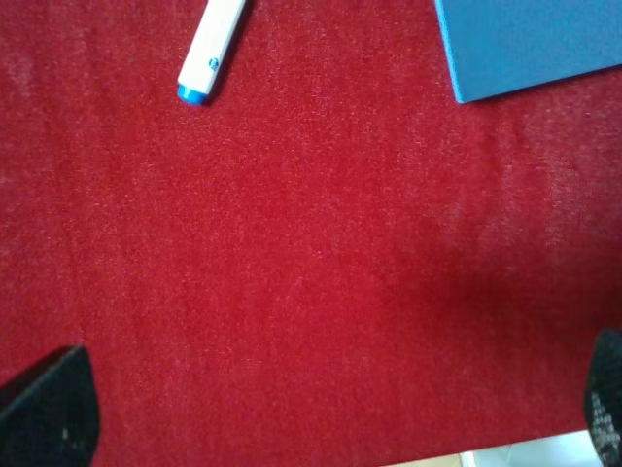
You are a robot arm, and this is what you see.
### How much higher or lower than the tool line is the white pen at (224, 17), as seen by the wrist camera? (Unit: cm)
6.1 cm up

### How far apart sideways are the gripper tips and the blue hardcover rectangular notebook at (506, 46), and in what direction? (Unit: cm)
9.2 cm to the right

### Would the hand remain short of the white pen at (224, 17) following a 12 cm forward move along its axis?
yep

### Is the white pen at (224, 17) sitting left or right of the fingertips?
left

